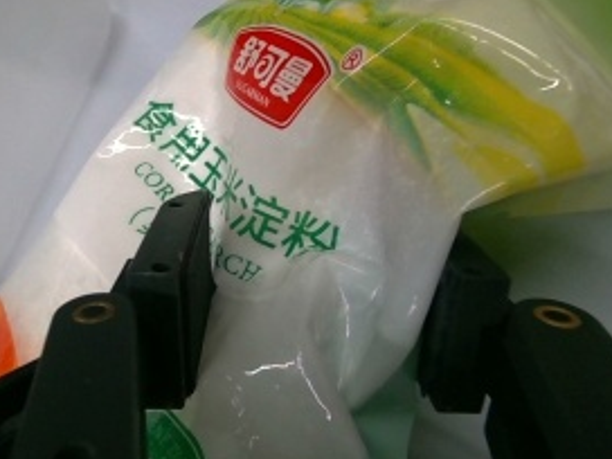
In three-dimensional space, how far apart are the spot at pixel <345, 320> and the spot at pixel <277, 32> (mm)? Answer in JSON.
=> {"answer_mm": 58}
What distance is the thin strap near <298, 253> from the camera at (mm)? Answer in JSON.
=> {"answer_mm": null}
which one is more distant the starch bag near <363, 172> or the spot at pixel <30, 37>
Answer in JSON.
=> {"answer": "spot at pixel <30, 37>"}
